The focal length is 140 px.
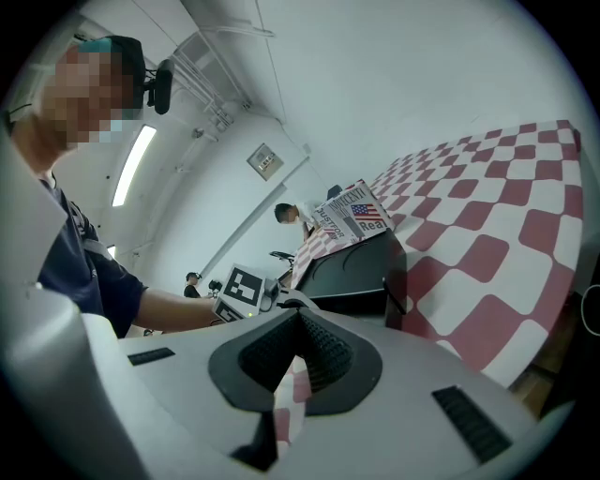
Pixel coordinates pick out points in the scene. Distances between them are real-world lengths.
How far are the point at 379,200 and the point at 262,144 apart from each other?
8.393 feet

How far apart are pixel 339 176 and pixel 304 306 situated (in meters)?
2.165

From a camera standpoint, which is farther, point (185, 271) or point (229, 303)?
point (185, 271)

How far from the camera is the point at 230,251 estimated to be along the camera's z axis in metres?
2.838

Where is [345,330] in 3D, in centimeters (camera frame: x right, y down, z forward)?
(2.6, 5.3, 7.2)

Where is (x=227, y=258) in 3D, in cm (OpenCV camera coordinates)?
(-158.9, 43.2, 287.7)

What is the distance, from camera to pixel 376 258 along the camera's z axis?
240mm

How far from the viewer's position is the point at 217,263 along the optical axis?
9.532 feet

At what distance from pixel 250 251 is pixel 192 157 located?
2.263 m

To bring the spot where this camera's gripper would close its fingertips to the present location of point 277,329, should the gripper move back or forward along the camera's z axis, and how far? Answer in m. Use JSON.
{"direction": "back", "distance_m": 0.023}

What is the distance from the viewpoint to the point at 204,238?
2732 mm

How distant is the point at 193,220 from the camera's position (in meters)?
2.615

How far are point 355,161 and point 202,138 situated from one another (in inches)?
105.88

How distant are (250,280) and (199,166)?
3.274 m

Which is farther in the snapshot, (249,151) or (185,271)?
(185,271)

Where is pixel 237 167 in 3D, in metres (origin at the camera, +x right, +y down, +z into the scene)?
(-1.187, -1.352, 2.398)

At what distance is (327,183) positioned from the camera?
2.518 metres

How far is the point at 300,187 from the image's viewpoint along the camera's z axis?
2.561 meters

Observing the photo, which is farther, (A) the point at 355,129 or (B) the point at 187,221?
(B) the point at 187,221

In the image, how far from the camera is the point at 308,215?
1670mm

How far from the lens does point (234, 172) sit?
2.418 meters

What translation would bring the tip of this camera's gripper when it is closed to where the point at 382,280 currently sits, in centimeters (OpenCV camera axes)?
(13.1, 1.1, 8.6)

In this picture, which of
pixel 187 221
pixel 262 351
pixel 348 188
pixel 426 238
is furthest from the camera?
pixel 187 221

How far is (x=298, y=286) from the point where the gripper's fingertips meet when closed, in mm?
268

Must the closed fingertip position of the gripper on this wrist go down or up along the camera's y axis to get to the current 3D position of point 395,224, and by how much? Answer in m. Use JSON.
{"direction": "up", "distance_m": 0.094}

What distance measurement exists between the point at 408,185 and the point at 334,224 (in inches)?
13.89

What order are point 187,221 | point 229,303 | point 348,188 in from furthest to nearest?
point 187,221 → point 348,188 → point 229,303
